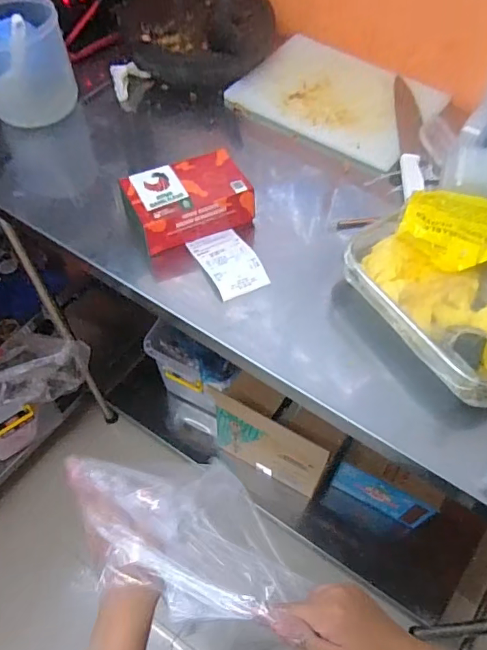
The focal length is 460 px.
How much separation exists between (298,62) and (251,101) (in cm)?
15.6

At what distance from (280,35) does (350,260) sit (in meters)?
0.670

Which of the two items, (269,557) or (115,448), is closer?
(269,557)

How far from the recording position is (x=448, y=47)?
3.166ft

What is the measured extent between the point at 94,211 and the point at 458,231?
0.767 m

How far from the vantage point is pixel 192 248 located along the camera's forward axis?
75.8 centimetres

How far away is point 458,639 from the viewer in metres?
0.958

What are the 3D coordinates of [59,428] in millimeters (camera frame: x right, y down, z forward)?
(-546, 325, 1335)

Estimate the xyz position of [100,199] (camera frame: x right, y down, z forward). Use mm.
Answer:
(-310, -241, 1115)

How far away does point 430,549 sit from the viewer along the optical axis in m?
1.101

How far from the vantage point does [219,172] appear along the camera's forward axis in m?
0.785

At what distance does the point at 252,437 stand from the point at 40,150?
0.734 m

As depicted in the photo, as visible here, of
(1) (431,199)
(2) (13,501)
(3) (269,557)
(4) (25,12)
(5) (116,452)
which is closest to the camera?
(3) (269,557)

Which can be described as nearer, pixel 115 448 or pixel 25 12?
pixel 25 12

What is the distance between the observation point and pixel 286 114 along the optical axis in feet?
3.118

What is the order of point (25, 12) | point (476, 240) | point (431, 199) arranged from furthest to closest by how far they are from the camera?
point (25, 12)
point (431, 199)
point (476, 240)

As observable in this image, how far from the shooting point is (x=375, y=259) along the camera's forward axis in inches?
27.33

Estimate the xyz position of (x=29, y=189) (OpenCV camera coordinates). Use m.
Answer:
(-0.426, -0.239, 1.029)

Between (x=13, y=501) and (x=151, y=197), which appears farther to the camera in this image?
(x=13, y=501)

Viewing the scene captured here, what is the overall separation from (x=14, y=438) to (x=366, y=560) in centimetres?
101.4

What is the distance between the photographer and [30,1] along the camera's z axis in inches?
34.76

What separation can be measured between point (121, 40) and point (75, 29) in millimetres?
105

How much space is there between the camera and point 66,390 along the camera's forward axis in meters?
1.178
